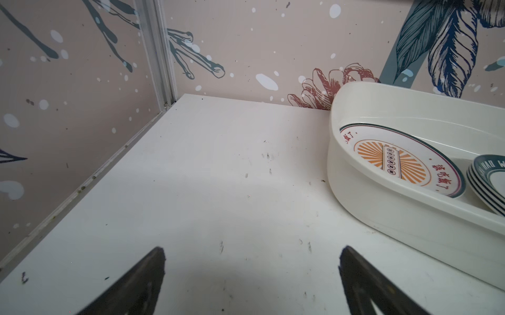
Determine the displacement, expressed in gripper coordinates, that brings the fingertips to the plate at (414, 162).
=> 28.0 centimetres right / 5.9 centimetres down / 19.7 centimetres forward
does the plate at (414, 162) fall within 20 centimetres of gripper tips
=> no
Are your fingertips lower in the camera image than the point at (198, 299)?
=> no
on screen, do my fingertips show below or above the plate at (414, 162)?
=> below
